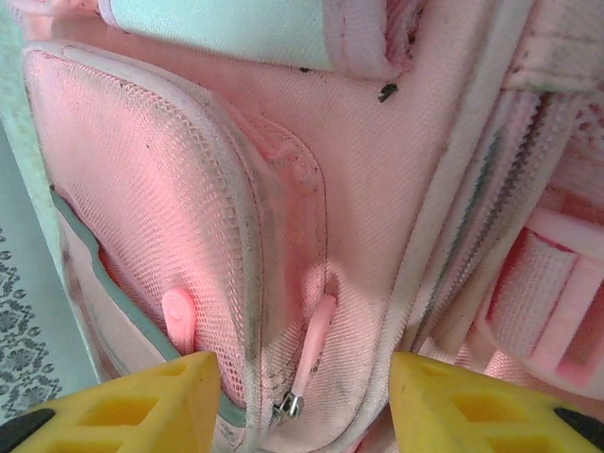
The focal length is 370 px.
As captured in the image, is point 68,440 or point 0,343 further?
point 0,343

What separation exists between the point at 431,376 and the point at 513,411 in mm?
16

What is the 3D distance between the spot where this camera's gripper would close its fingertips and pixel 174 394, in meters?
0.035

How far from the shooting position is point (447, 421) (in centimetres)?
6.1

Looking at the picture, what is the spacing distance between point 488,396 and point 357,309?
0.129 feet

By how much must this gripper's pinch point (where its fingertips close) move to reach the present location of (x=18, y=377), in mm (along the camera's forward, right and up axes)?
(429, -404, -173)

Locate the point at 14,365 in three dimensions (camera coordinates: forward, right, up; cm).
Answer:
(52.1, -40.8, -19.2)

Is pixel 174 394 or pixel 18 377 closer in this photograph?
pixel 174 394

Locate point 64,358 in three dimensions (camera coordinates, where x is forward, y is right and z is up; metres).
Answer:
(0.562, -0.363, -0.195)

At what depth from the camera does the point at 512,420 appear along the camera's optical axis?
64 millimetres

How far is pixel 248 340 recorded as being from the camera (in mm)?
99

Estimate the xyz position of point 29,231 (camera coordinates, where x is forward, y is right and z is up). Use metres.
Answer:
(0.548, -0.406, -0.002)

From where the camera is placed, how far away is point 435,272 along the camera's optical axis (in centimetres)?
8.9

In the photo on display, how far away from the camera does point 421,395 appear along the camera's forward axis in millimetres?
71

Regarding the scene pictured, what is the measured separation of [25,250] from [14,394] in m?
0.203

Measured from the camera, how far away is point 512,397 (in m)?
0.068

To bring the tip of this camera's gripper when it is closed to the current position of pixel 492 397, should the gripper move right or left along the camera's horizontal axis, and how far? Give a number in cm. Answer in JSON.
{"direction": "right", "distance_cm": 3.6}

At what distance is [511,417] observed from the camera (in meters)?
0.066

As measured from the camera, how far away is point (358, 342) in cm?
10.5

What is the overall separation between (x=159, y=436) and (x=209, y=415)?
2.8 cm

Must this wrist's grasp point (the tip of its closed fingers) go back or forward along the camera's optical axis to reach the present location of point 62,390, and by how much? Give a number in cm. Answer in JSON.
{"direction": "forward", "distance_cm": 46.2}

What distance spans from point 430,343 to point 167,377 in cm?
6.8

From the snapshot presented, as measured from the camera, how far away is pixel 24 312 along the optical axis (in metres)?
0.534
